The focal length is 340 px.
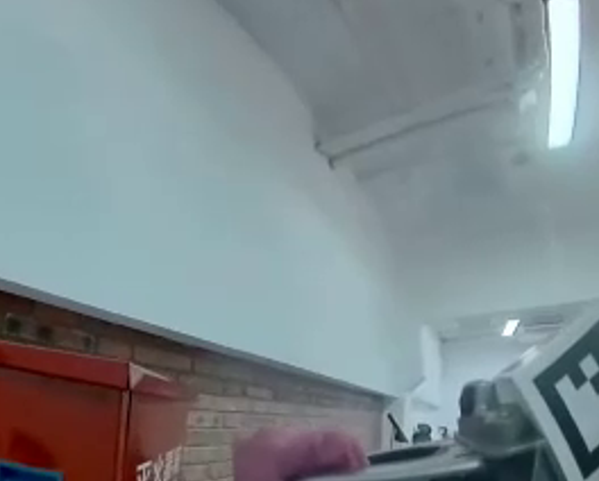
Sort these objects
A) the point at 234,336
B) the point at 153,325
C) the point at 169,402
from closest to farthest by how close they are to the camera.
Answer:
1. the point at 169,402
2. the point at 153,325
3. the point at 234,336

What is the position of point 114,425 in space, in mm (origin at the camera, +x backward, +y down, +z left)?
(-228, 154, 146)

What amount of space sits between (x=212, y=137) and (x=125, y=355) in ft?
2.59

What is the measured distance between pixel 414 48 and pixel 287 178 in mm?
1273

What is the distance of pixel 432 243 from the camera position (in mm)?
4061

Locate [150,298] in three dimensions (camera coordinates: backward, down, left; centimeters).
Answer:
(-72.9, 12.7, 33.3)

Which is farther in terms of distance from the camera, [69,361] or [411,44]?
[411,44]

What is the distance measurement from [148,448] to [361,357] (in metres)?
1.97

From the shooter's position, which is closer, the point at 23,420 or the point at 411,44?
the point at 23,420

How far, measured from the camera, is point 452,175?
3193 millimetres

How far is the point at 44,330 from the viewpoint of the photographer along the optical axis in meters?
0.57

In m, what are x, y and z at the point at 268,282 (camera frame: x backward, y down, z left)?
(-1.262, 0.149, 0.106)

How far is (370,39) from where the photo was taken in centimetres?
209.9

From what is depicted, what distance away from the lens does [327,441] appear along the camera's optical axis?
0.582 ft

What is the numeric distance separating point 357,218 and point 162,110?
1.94 m

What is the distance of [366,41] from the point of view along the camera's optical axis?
2111 mm

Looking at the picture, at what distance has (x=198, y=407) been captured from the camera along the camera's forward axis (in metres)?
0.96

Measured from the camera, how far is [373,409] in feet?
8.86

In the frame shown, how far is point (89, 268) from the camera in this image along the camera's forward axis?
595 mm

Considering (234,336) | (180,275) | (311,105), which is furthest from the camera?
(311,105)

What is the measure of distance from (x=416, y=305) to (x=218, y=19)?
355.9cm

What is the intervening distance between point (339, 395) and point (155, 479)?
1.96 metres

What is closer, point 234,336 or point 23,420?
point 23,420
